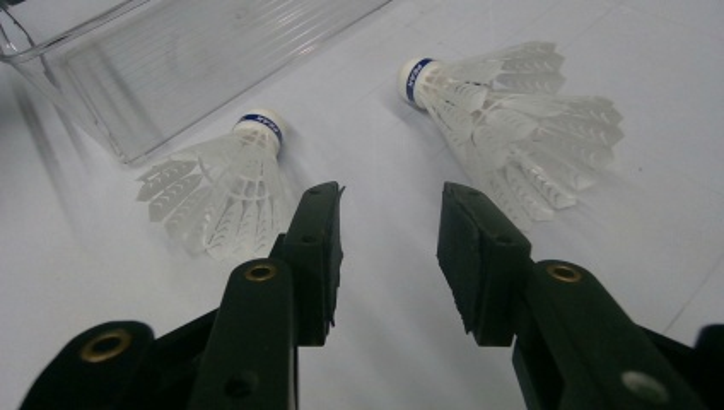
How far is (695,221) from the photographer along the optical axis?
0.521 ft

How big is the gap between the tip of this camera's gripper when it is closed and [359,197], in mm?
76

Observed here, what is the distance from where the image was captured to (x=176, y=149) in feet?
0.727

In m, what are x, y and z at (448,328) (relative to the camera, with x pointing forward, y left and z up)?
(0.150, -0.035, -0.050)

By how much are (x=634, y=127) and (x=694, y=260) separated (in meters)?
0.073

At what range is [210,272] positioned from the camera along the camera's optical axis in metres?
0.177

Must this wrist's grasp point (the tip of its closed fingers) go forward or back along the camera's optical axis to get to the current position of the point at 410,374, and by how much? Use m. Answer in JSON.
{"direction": "forward", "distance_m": 0.030}

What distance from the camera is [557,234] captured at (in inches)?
6.44

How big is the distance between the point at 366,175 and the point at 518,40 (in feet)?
0.447

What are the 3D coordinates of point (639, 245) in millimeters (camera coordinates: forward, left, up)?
(157, -118, -17)

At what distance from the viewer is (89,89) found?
263mm

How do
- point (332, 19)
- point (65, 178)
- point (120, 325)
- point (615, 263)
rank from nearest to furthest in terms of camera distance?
1. point (120, 325)
2. point (615, 263)
3. point (65, 178)
4. point (332, 19)

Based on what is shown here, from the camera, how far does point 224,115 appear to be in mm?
232

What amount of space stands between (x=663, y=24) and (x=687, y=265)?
16.0cm

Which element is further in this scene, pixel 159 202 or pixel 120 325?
pixel 159 202

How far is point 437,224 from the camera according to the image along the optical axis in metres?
0.174

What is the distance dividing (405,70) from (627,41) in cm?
13.9

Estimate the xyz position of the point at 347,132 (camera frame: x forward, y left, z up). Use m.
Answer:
(0.211, 0.008, 0.041)

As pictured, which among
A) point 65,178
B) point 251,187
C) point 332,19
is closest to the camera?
point 251,187

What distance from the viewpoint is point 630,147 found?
0.596 ft

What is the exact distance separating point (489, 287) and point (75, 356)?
7.1 centimetres

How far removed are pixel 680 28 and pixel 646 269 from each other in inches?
6.47

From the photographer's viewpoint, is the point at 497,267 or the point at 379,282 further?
the point at 379,282

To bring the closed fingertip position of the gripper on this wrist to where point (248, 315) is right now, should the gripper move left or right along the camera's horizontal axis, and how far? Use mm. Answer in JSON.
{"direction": "left", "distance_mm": 27}

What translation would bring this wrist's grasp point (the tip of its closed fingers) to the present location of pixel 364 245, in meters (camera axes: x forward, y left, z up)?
(0.061, 0.007, -0.012)

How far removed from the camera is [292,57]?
25.1cm
